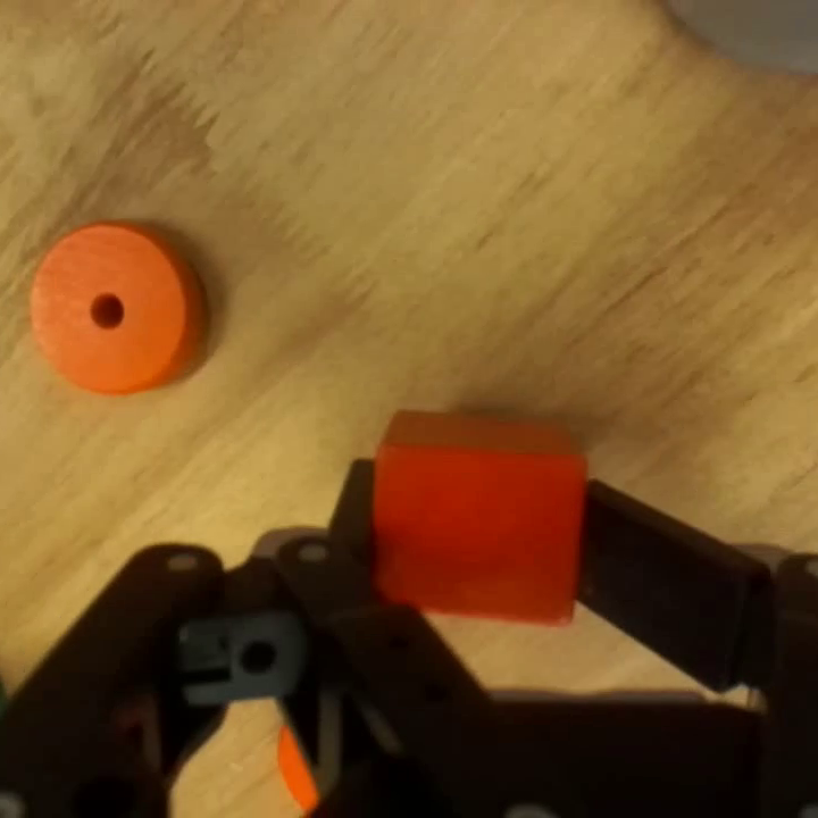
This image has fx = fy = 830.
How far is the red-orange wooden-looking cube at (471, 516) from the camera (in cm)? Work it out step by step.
Actual span: about 3.4 cm
Edge pixels: (372, 507), (582, 527)
Span in pixels = sqrt((582 - 372)^2 + (527 - 507)^2) = 211 px
Depth = focal length * actual span / span in pixels = 830 * 3.4 / 211 = 13.4 cm
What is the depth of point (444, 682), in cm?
8.9
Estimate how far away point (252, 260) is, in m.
0.179
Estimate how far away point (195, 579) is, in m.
0.115
